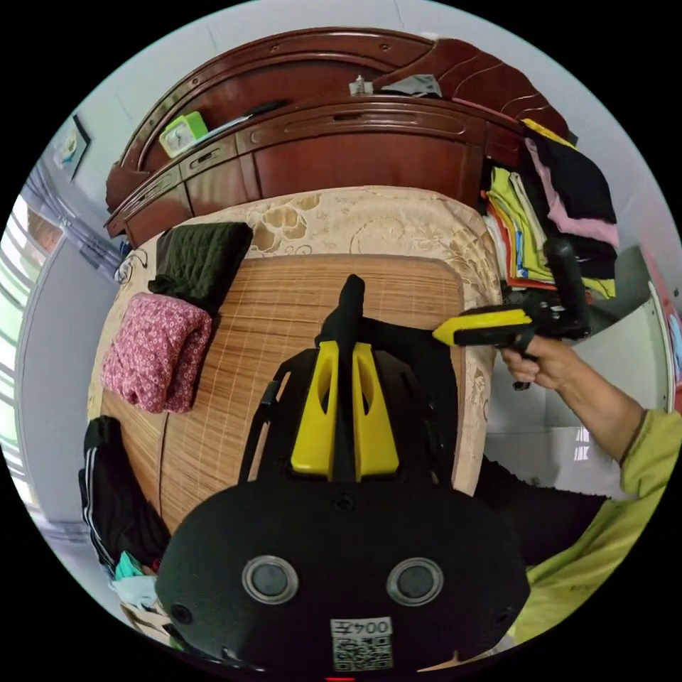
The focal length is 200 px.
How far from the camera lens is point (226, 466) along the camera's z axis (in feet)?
1.528

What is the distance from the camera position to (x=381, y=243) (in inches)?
22.45

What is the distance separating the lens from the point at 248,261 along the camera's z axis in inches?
26.25

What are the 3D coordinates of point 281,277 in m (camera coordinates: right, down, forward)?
(-0.203, -0.229, 0.618)

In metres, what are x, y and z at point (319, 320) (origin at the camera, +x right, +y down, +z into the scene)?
(-0.067, -0.076, 0.552)

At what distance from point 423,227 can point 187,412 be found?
0.959m

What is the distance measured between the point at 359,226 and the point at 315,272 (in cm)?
20.6

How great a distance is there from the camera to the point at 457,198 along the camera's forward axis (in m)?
0.493

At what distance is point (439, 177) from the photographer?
0.460 m

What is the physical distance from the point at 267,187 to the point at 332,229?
34.1 cm

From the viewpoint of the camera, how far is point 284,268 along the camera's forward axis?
2.053ft

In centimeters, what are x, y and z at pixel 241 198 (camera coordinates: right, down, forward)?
(-42.5, -61.8, 63.4)

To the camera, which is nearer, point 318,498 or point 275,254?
point 318,498

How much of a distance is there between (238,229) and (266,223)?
0.357 feet

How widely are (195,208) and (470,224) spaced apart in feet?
3.876

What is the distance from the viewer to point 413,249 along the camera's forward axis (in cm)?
55.2

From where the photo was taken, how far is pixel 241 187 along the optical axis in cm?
59.0

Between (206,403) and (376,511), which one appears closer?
(376,511)

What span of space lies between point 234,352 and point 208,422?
0.234m

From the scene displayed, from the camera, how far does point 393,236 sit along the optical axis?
1.820 ft
